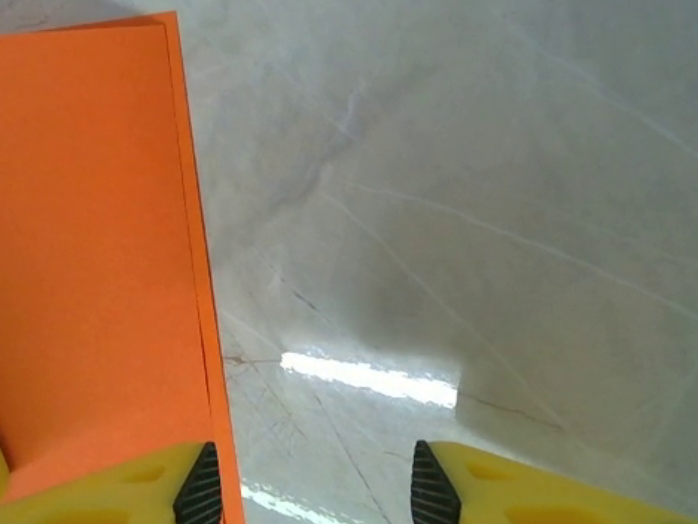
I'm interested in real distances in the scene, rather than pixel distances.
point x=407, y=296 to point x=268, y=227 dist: 3 cm
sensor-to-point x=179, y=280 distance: 12 cm
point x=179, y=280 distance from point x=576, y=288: 7 cm
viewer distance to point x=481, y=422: 10 cm
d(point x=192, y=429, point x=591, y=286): 9 cm
